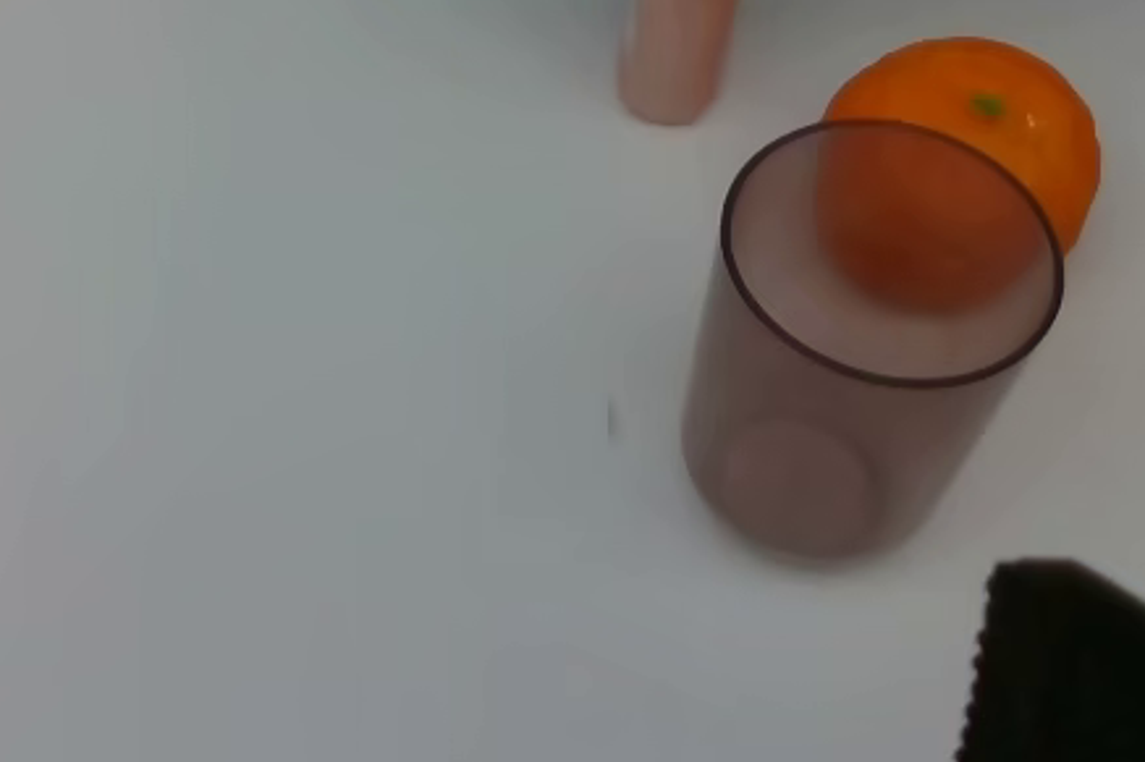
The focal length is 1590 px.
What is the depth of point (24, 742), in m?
0.377
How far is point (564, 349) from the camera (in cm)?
44.0
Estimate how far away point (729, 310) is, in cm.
33.6
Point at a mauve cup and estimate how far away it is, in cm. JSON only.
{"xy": [844, 388], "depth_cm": 32.0}
